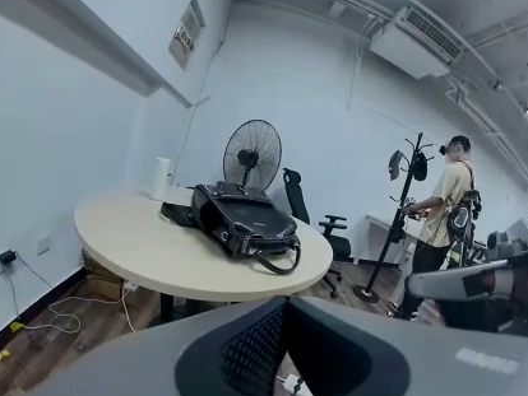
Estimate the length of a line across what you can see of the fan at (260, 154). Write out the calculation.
Physical size ≈ 50.4 cm
Endpoints: (227, 146), (279, 159)
Size in the image = √((279 − 227)² + (159 − 146)²) = 54 px
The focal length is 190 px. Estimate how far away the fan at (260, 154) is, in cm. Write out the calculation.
Distance from the camera = focal length × physical size ÷ size in the image = 190 × 50.4 ÷ 54 = 177.3 cm
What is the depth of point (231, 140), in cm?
163.7
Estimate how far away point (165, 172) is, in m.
0.699
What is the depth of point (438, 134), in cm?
238.5
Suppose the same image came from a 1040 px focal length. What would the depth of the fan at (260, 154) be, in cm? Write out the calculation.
Distance from the camera = focal length × physical size ÷ size in the image = 1040 × 50.4 ÷ 54 = 970.7 cm
